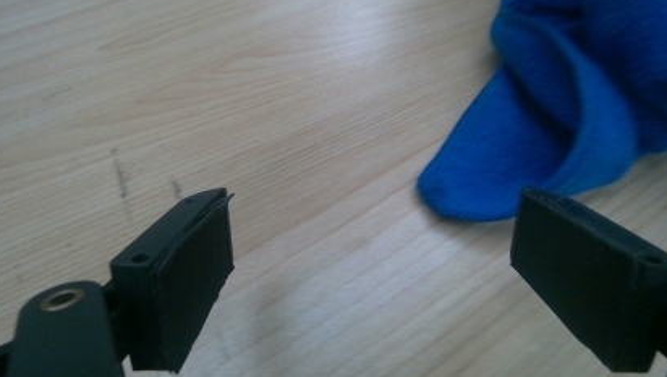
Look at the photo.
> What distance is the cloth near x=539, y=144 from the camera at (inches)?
6.0 in.
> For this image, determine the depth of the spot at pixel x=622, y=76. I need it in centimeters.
13.7 cm.
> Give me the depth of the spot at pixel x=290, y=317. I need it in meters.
0.122 m.
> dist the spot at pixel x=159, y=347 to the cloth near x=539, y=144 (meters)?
0.159 m.
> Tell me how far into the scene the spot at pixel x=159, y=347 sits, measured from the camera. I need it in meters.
0.065 m.
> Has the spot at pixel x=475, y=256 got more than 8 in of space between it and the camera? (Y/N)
N.
